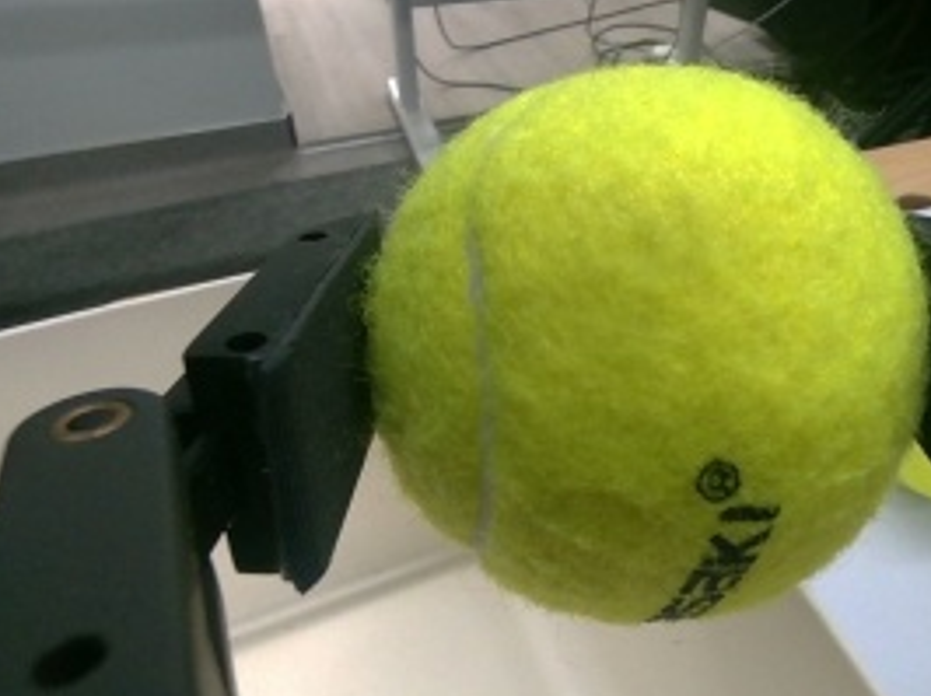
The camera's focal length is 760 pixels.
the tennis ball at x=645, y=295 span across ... 0.067 m.
